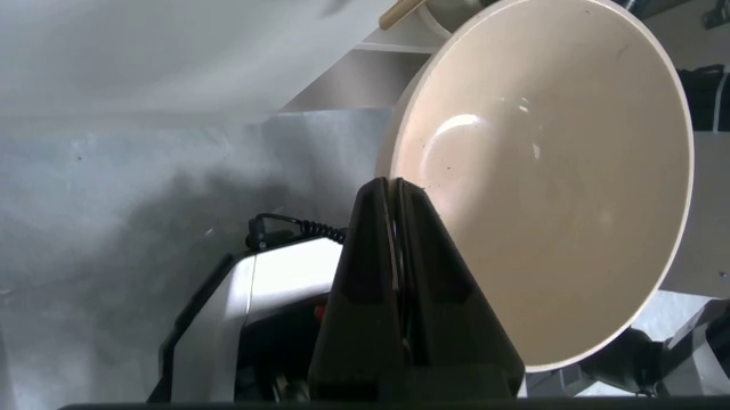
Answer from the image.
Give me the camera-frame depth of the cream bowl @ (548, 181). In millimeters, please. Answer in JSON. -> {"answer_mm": 199}
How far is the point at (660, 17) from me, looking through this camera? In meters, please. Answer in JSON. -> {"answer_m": 0.459}
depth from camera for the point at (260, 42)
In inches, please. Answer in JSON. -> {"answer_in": 12.5}
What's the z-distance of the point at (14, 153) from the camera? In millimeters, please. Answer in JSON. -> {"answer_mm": 576}
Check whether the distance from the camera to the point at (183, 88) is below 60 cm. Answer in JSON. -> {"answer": true}
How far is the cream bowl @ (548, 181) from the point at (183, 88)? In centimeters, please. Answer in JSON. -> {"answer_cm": 38.3}
